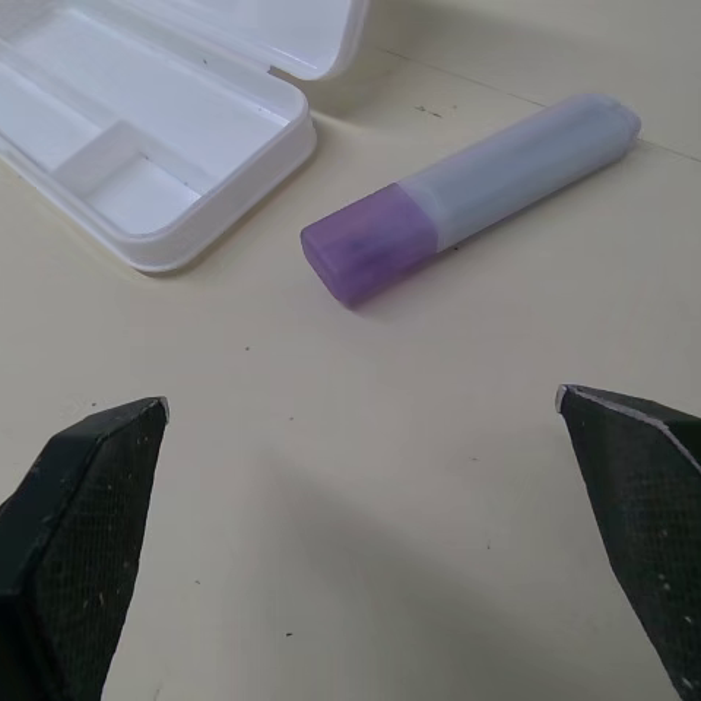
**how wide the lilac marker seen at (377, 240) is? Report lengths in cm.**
2 cm

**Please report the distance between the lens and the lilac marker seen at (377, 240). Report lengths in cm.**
16 cm

